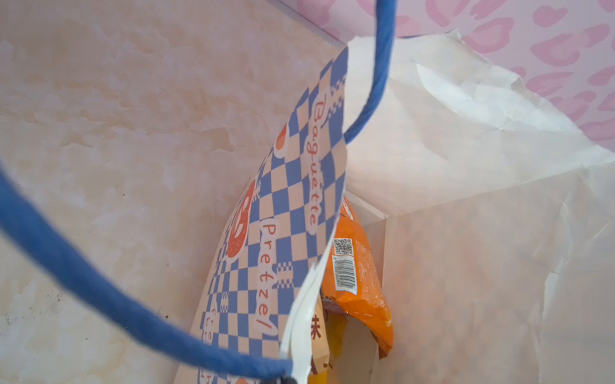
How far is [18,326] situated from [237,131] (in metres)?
0.282

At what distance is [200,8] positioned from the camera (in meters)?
0.415

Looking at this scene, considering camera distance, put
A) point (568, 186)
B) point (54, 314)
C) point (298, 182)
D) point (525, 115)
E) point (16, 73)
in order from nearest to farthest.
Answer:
point (298, 182) < point (525, 115) < point (568, 186) < point (54, 314) < point (16, 73)

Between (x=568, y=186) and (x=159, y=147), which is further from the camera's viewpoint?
(x=159, y=147)

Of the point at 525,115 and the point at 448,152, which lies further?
the point at 448,152

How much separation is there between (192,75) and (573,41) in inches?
20.96

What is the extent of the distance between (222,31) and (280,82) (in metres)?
0.096

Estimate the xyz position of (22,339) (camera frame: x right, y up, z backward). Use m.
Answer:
(-0.241, -0.116, -0.243)

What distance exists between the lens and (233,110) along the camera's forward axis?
40.3 centimetres

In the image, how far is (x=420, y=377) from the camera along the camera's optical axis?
0.266 metres

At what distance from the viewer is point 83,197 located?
0.293 m

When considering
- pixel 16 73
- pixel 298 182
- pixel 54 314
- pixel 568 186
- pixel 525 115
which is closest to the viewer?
pixel 298 182

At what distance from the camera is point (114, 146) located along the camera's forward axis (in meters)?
0.319

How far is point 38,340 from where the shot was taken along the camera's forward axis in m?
0.249

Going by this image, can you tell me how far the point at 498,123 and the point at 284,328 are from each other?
179 mm

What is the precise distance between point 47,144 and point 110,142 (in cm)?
5.5

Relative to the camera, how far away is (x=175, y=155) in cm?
35.1

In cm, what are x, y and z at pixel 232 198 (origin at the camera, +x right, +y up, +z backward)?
(-9.1, -0.8, -37.4)

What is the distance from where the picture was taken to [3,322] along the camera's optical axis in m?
0.239

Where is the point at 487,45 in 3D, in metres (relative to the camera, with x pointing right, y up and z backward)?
(0.269, 0.206, -0.532)

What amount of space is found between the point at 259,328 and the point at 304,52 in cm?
44.4

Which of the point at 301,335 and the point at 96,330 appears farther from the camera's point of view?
the point at 96,330

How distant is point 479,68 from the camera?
0.182 metres
